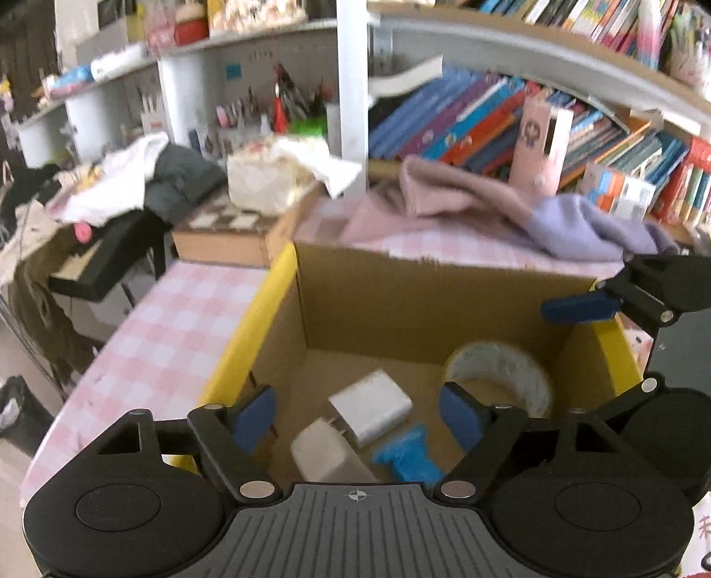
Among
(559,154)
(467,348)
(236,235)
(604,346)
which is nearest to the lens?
(604,346)

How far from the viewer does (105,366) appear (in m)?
0.289

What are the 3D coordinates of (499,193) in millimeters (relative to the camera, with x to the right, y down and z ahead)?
(194, -132, 424)

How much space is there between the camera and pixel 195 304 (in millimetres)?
361

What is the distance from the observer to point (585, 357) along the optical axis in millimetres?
206

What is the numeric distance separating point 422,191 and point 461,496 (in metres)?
0.426

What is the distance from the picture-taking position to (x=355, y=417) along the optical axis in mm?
229

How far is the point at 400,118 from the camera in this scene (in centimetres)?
53.6

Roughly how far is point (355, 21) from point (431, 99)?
19.1 cm

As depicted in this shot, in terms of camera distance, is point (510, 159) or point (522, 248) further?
point (510, 159)

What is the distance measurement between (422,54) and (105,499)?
79.2 cm

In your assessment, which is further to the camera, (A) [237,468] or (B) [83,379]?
(B) [83,379]

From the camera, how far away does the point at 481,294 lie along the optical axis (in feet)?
0.775

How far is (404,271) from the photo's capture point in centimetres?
23.8

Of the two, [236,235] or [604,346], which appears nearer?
[604,346]

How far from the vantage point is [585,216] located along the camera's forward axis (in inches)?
16.34

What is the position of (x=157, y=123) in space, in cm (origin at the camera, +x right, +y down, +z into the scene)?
(-45.2, -38.5, 62.3)

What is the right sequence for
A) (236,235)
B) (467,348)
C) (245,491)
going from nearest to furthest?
1. (245,491)
2. (467,348)
3. (236,235)

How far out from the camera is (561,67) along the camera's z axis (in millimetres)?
493

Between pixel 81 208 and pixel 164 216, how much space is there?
0.172 m

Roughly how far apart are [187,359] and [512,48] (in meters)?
0.765

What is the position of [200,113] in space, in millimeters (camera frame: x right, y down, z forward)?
(-362, -415, 669)

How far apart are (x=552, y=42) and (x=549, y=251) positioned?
33.7 cm
